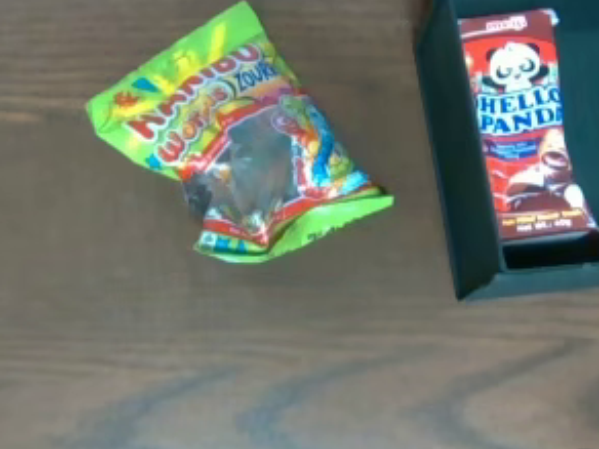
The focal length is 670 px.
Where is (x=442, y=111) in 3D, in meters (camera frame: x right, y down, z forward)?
(0.088, -0.070, 0.429)

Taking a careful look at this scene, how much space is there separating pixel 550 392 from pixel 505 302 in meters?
0.06

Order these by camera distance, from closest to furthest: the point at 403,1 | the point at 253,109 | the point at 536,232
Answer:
1. the point at 536,232
2. the point at 253,109
3. the point at 403,1

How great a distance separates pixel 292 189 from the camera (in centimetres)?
41.7

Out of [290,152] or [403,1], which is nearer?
[290,152]

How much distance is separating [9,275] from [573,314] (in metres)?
0.37

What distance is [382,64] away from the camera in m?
0.48

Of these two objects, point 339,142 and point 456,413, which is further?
point 339,142

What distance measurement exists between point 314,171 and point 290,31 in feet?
0.40

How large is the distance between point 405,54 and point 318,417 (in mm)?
255

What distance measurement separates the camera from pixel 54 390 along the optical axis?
0.41 metres

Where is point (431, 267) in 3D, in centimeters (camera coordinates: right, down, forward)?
(8.4, 2.8, 43.8)

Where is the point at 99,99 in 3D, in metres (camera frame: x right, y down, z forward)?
(-0.125, -0.078, 0.410)

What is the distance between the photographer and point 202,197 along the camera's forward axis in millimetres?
419

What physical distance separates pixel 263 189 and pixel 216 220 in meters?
0.04

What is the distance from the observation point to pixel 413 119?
1.526ft

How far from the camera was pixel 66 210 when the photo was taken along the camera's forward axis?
17.40 inches

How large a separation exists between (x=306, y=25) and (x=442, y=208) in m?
0.16

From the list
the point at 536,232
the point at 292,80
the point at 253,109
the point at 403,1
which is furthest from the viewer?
the point at 403,1

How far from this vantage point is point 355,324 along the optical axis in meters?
0.43

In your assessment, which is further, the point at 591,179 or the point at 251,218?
the point at 591,179

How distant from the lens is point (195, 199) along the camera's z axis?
42.2 cm

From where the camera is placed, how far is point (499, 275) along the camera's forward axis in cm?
35.7
